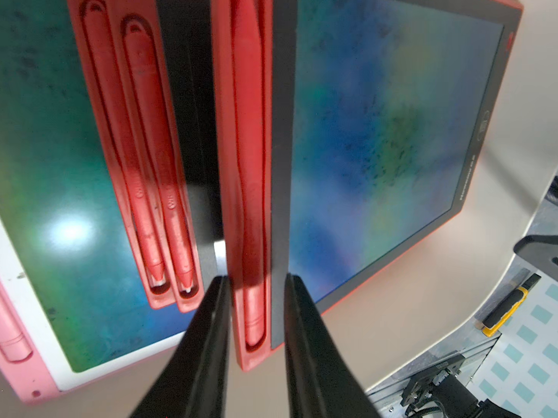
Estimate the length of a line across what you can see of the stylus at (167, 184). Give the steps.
Physical size ≈ 12.3 cm
Endpoints: (133, 19), (189, 291)
Size in pixels = √((189 - 133)² + (291 - 19)²) = 278 px
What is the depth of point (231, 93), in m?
0.08
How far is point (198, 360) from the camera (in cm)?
6.0
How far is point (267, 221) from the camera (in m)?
0.10
